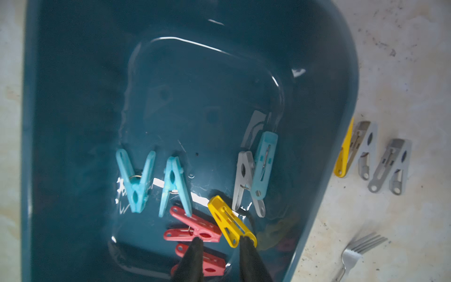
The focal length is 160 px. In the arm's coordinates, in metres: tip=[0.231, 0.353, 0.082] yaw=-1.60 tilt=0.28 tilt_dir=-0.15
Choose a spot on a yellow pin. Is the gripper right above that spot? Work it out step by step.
Yellow pin: at (229, 219)
Where the gripper would land: (221, 188)
Offset right in the image ≈ 0.008 m
Offset up in the image ≈ -0.025 m
Image right, in the arm's axes = (cos(yaw), sin(yaw)) = (cos(-1.60), sin(-1.60)) = (-0.029, -1.000)
Image up, in the arm's axes = (-sin(yaw), cos(yaw)) = (1.000, -0.029)
Move = offset right * image right + offset up * image up = 0.008 * (-0.029, -1.000) + (-0.025) * (1.000, -0.029) = (-0.025, -0.007) m
Target = tip + move = (0.231, 0.353) + (-0.025, -0.007) = (0.206, 0.346) m
Length of the move = sqrt((-0.025)^2 + (-0.007)^2) = 0.026 m
Lined up (within 0.02 m)? 0.026 >= 0.02, so no
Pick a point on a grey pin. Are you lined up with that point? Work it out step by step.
Grey pin: at (244, 175)
Where the gripper would land: (221, 188)
Offset right in the image ≈ 0.021 m
Offset up in the image ≈ 0.016 m
Image right, in the arm's axes = (cos(yaw), sin(yaw)) = (cos(-1.60), sin(-1.60)) = (-0.029, -1.000)
Image up, in the arm's axes = (-sin(yaw), cos(yaw)) = (1.000, -0.029)
Move = offset right * image right + offset up * image up = 0.021 * (-0.029, -1.000) + 0.016 * (1.000, -0.029) = (0.015, -0.021) m
Target = tip + move = (0.231, 0.353) + (0.015, -0.021) = (0.246, 0.332) m
Length of the move = sqrt(0.015^2 + (-0.021)^2) = 0.026 m
Lined up (within 0.02 m)? 0.026 >= 0.02, so no
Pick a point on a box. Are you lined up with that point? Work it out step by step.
Box: at (73, 97)
Where the gripper would land: (221, 188)
Offset right in the image ≈ -0.086 m
Offset up in the image ≈ 0.076 m
Image right, in the arm's axes = (cos(yaw), sin(yaw)) = (cos(-1.60), sin(-1.60)) = (-0.029, -1.000)
Image up, in the arm's axes = (-sin(yaw), cos(yaw)) = (1.000, -0.029)
Move = offset right * image right + offset up * image up = -0.086 * (-0.029, -1.000) + 0.076 * (1.000, -0.029) = (0.078, 0.084) m
Target = tip + move = (0.231, 0.353) + (0.078, 0.084) = (0.309, 0.437) m
Length of the move = sqrt(0.078^2 + 0.084^2) = 0.115 m
Lined up (within 0.02 m)? 0.115 >= 0.02, so no
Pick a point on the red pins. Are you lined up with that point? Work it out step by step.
Red pins: at (195, 229)
Where the gripper would land: (221, 188)
Offset right in the image ≈ -0.026 m
Offset up in the image ≈ -0.036 m
Image right, in the arm's axes = (cos(yaw), sin(yaw)) = (cos(-1.60), sin(-1.60)) = (-0.029, -1.000)
Image up, in the arm's axes = (-sin(yaw), cos(yaw)) = (1.000, -0.029)
Move = offset right * image right + offset up * image up = -0.026 * (-0.029, -1.000) + (-0.036) * (1.000, -0.029) = (-0.035, 0.027) m
Target = tip + move = (0.231, 0.353) + (-0.035, 0.027) = (0.196, 0.380) m
Length of the move = sqrt((-0.035)^2 + 0.027^2) = 0.044 m
Lined up (within 0.02 m)? 0.044 >= 0.02, so no
